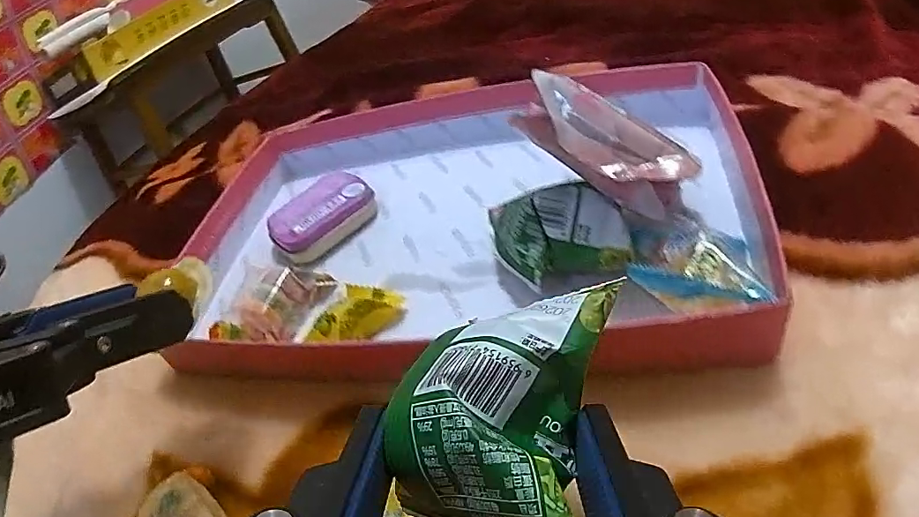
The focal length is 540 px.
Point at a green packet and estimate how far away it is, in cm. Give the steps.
Location: (478, 425)
Edges: (393, 393), (575, 423)
Apparent size = √((575 − 393)² + (423 − 393)²) = 184 px
Actual size ≈ 3.7 cm
Distance from the camera = focal length × actual size / apparent size = 540 × 3.7 / 184 = 10.9 cm
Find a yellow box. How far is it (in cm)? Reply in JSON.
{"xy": [169, 18], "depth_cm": 106.2}
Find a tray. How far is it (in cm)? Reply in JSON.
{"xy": [439, 158], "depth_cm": 31.4}
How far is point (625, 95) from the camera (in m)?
0.28
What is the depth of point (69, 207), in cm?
111.6
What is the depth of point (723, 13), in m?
0.44
